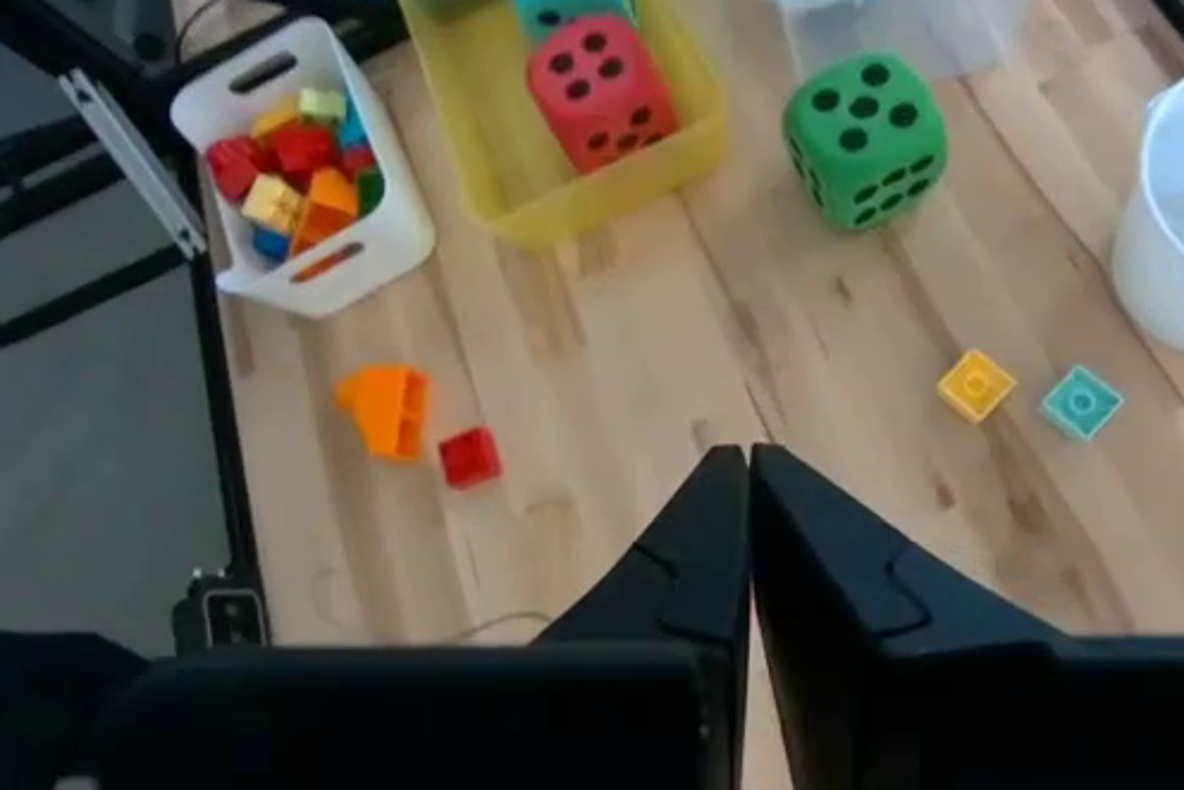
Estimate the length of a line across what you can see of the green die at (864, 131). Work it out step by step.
Physical size ≈ 10.1 cm
Endpoints: (832, 68), (904, 211)
Apparent size = sqrt((904 - 832)^2 + (211 - 68)^2) = 160 px
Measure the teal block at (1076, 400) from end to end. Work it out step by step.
Physical size ≈ 3.2 cm
Endpoints: (1058, 386), (1104, 423)
Apparent size = sqrt((1104 - 1058)^2 + (423 - 386)^2) = 59 px
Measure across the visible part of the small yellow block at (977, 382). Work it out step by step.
Physical size ≈ 3.8 cm
Endpoints: (954, 409), (996, 363)
Apparent size = sqrt((996 - 954)^2 + (409 - 363)^2) = 62 px
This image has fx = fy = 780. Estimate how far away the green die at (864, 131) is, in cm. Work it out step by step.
Distance = focal length * physical size / apparent size = 780 * 10.1 / 160 = 49.2 cm
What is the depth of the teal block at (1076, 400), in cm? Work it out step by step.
Distance = focal length * physical size / apparent size = 780 * 3.2 / 59 = 42.3 cm
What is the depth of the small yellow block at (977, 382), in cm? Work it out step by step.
Distance = focal length * physical size / apparent size = 780 * 3.8 / 62 = 47.8 cm
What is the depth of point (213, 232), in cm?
64.0
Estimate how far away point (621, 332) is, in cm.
53.7
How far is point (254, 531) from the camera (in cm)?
55.0
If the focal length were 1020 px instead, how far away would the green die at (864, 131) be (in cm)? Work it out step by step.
Distance = focal length * physical size / apparent size = 1020 * 10.1 / 160 = 64.4 cm
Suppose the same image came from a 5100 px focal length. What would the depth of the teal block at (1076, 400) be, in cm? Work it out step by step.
Distance = focal length * physical size / apparent size = 5100 * 3.2 / 59 = 276.6 cm
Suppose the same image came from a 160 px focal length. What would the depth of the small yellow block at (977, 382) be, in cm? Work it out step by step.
Distance = focal length * physical size / apparent size = 160 * 3.8 / 62 = 9.8 cm
